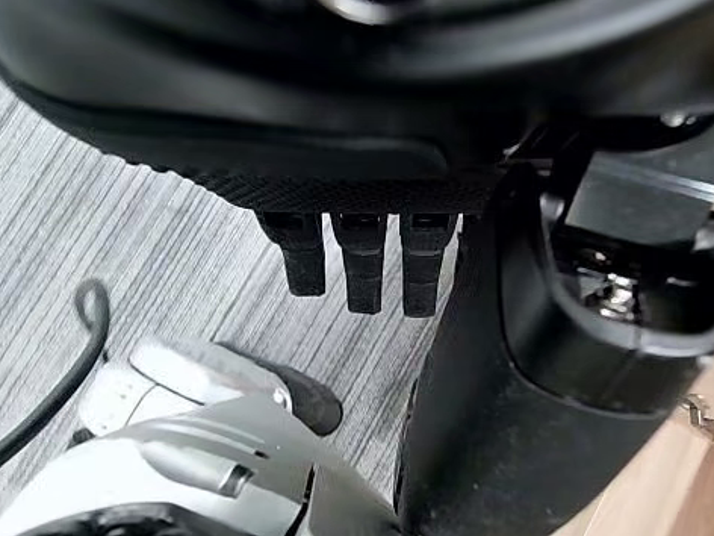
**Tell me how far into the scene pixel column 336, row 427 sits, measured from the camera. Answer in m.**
0.574 meters

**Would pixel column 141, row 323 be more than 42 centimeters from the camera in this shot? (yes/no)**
yes

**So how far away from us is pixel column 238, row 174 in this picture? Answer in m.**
0.067 meters

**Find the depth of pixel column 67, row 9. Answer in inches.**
1.8 inches

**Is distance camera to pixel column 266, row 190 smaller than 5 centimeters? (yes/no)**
no

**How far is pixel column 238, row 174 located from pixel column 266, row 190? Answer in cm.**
2.2 centimeters

